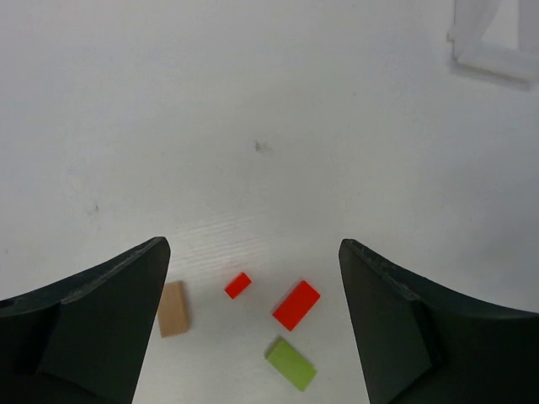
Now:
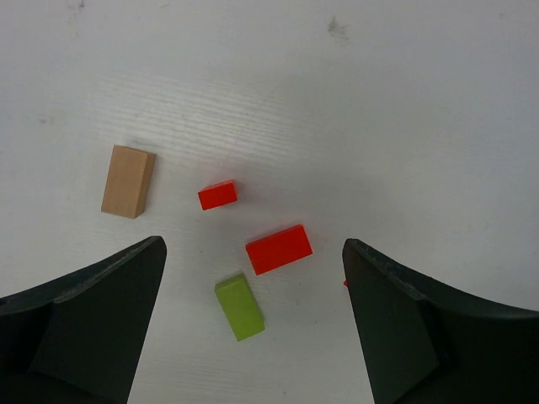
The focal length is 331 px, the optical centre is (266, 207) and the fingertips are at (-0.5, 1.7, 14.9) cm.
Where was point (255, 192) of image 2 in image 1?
[261, 271]
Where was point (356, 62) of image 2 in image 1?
[283, 159]
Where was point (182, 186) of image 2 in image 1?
[210, 292]
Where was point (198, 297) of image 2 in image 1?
[257, 373]
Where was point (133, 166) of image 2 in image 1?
[171, 295]
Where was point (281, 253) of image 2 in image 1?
[299, 306]
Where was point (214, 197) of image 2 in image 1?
[236, 286]
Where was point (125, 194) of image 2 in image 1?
[174, 318]
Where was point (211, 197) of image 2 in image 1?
[234, 287]
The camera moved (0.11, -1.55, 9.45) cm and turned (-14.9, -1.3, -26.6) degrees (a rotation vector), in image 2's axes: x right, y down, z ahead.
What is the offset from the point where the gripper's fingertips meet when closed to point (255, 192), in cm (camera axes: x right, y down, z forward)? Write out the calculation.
In image 1: (261, 271)
Lens distortion: small, but the point shifts too little to triangulate reliably
Depth by eye ≈ 27.1 cm
Right of the camera = (x - centre x) × depth / focal length = (255 - 266) × 27.1 / 331 = -0.9 cm
Down from the camera = (y - centre y) × depth / focal length = (192 - 207) × 27.1 / 331 = -1.2 cm
From the fingertips = (right, down, depth) - fingertips = (-0.9, -1.2, 27.1) - (-0.5, 1.7, 14.9) = (-0.4, -2.9, 12.2) cm
Is that point where the fingertips would close? no
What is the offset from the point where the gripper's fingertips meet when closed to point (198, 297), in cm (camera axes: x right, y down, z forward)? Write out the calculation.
In image 1: (257, 373)
Lens distortion: small
Without the rotation = (257, 373) rotated by (14.9, 1.3, 26.6) degrees = (216, 261)
Parallax in y = 261 - 297 = -36 px
Pixels from centre = 261 - 207 = 54 px
Depth = (focal length × move down - pixels from centre × move ahead) / parallax = (331 × (-1.55) - 54 × 9.45) / (-36) = (-513.05 - 510.3) / (-36) = -1023.35 / (-36) = 28.4 cm
Right of the camera = (x - centre x) × depth / focal length = (198 - 266) × 28.4 / 331 = -5.8 cm
Down from the camera = (y - centre y) × depth / focal length = (297 - 207) × 28.4 / 331 = 7.7 cm
From the fingertips = (right, down, depth) - fingertips = (-5.8, 7.7, 28.4) - (-0.5, 1.7, 14.9) = (-5.3, 6.0, 13.5) cm
Is that point where the fingertips would close? no
